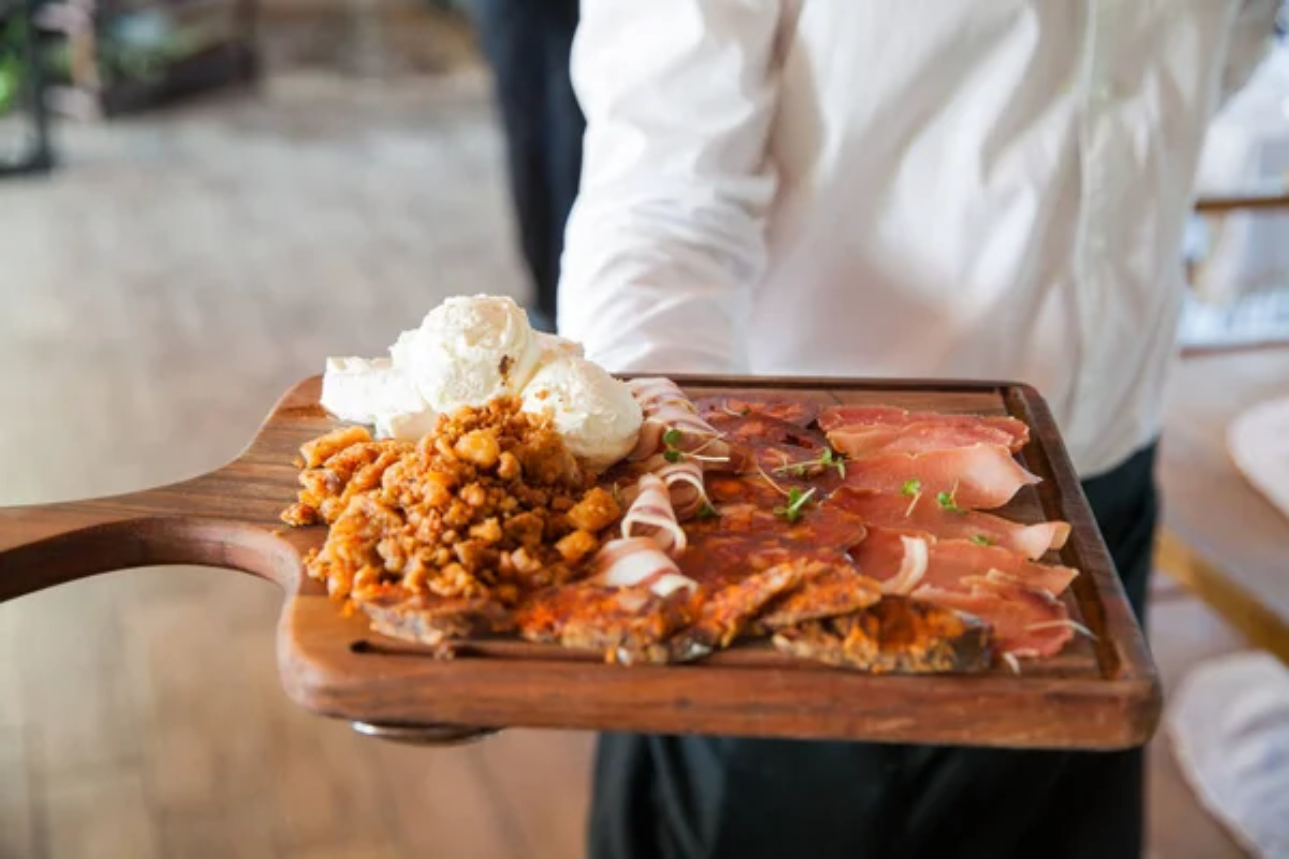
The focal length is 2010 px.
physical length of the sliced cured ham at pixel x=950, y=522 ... 10.0 cm
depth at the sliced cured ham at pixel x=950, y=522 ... 83.5 cm
